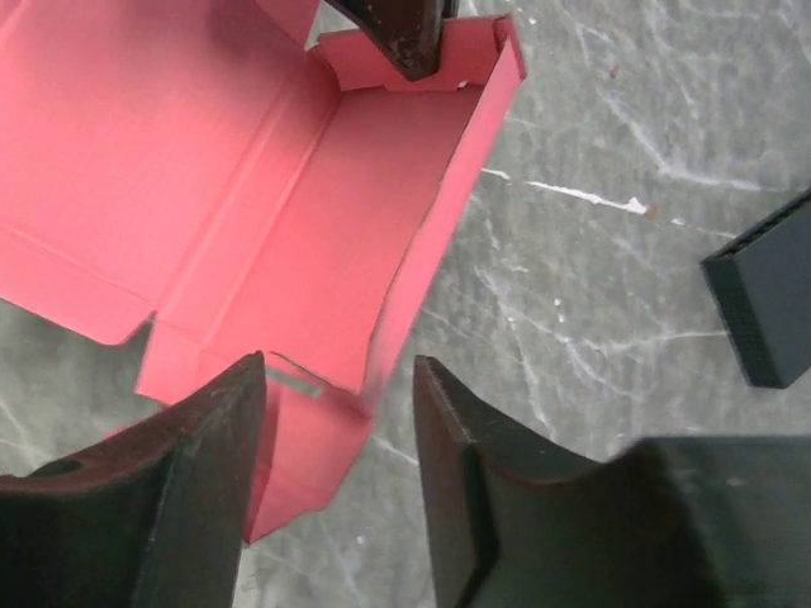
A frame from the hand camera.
<question>If someone slid the black box at (x=796, y=278) over to the paper box at (x=184, y=174), would it travel up or down in the frame?</question>
<answer>up</answer>
<question>hey, quick one: which side does the black box at (x=796, y=278) need to scoot toward to be centred horizontally in the picture?</question>
<answer>left</answer>
<question>Versus the black box at (x=796, y=278), is the paper box at (x=184, y=174) further right or further left in the image?</question>
<answer>left</answer>
<question>Moving the black box at (x=796, y=278) so it sits at the paper box at (x=184, y=174): farther from the camera, or closer to the camera?</question>
<answer>closer</answer>
